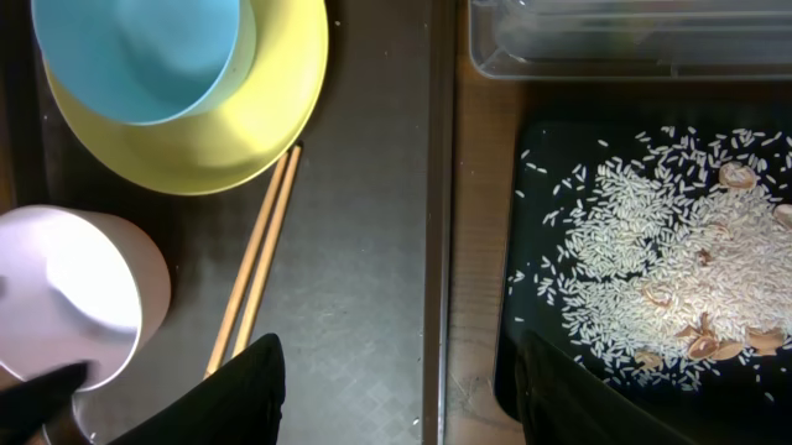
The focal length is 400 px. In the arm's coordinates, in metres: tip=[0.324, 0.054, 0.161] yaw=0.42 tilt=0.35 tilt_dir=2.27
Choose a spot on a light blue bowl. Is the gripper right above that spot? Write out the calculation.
Light blue bowl: at (150, 57)
Where the gripper would land: (419, 249)
Gap right in the picture ~ -0.180 m
Gap up in the picture ~ 0.125 m
Picture right, in the arm's axes = (cos(yaw), sin(yaw)) = (cos(0.42), sin(0.42)) = (0.913, 0.408)
Picture up, in the arm's axes = (-sin(yaw), cos(yaw)) = (-0.408, 0.913)
Move = gap right * picture right + gap up * picture up = -0.180 * (0.913, 0.408) + 0.125 * (-0.408, 0.913) = (-0.215, 0.041) m
New position = tip + move = (0.324, 0.054) + (-0.215, 0.041) = (0.109, 0.095) m
Distance to move = sqrt((-0.215)**2 + 0.041**2) = 0.219 m
Lined up (within 0.02 m)? 0.219 >= 0.02, so no
